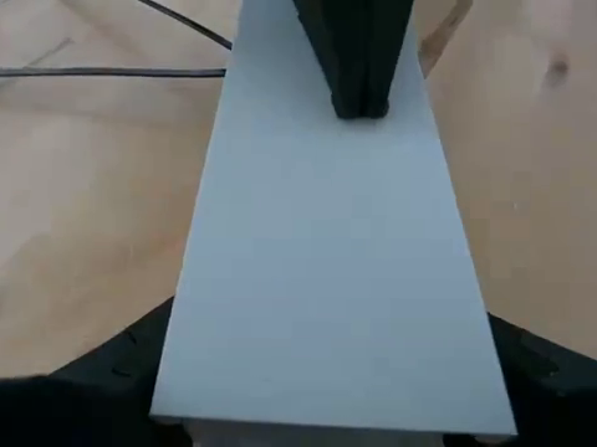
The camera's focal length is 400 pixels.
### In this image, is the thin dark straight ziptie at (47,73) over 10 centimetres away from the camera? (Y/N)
Y

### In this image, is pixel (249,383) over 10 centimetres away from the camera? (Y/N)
N

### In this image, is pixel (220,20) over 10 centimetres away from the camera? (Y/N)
Y

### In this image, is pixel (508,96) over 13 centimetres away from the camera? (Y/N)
Y

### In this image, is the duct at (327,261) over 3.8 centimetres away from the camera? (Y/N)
Y

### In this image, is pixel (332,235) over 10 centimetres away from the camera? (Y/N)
N

